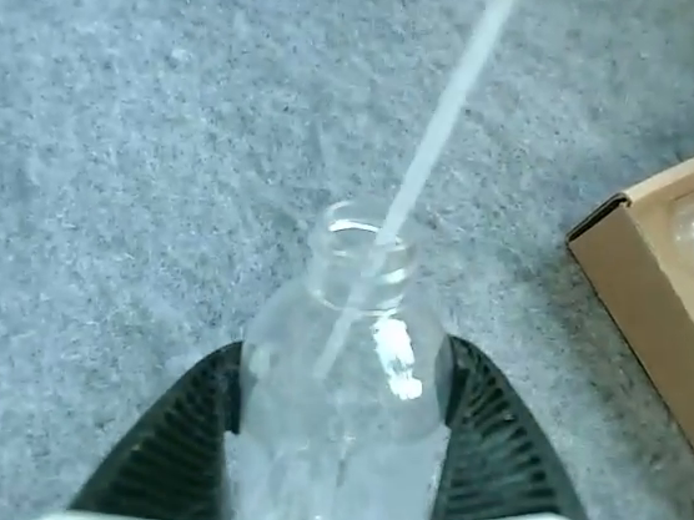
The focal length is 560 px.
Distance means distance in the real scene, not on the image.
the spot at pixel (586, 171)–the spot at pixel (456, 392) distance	0.17 m
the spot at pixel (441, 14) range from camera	0.27 m
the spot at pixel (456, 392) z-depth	0.11 m
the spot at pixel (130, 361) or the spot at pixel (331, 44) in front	the spot at pixel (130, 361)
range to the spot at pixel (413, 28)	0.26 m
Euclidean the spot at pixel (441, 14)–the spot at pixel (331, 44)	0.06 m
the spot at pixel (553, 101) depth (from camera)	0.26 m
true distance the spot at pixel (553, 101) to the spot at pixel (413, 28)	0.07 m
